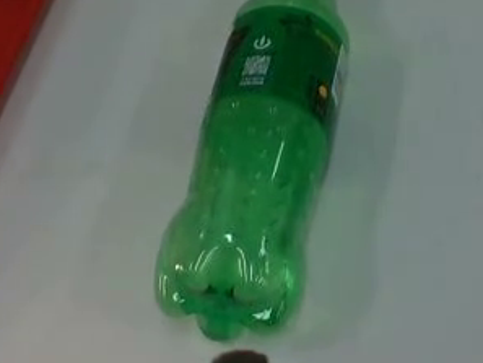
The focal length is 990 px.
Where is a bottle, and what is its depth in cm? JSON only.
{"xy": [230, 266], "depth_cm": 40.9}
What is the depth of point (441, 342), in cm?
43.4
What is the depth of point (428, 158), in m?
0.501
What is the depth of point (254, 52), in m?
0.466
